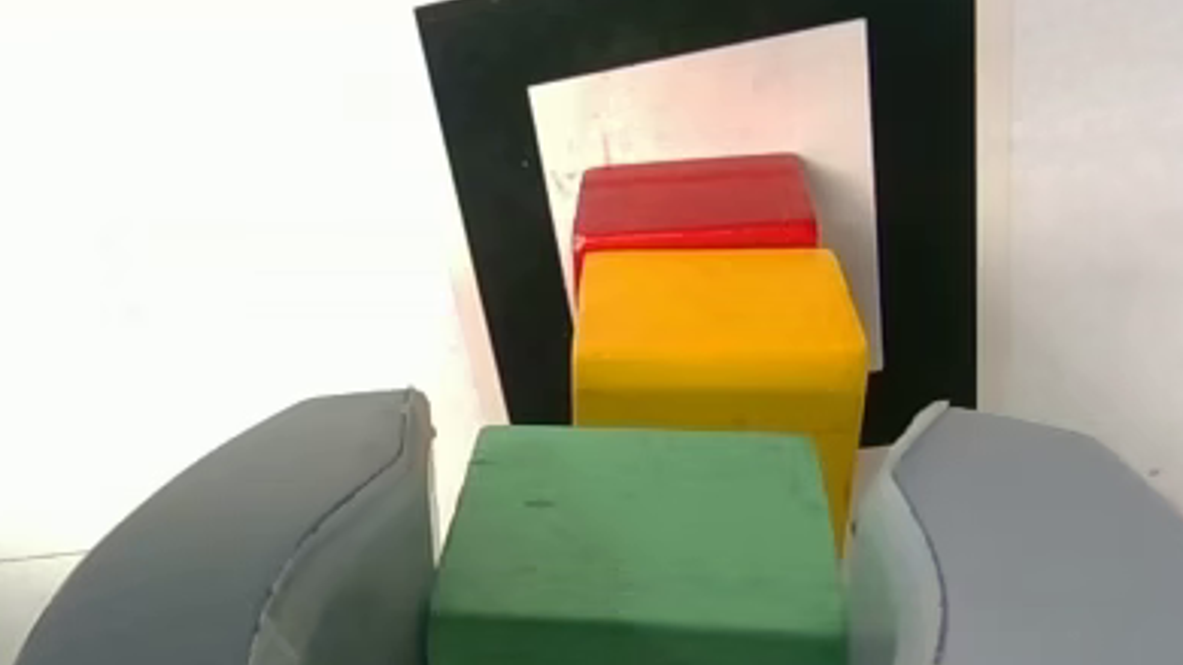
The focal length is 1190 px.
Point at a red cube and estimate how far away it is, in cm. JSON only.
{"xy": [732, 198], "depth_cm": 20.5}
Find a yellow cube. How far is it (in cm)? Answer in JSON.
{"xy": [693, 341], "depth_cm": 16.9}
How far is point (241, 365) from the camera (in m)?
0.27
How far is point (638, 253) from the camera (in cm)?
19.5
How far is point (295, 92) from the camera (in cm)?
23.1
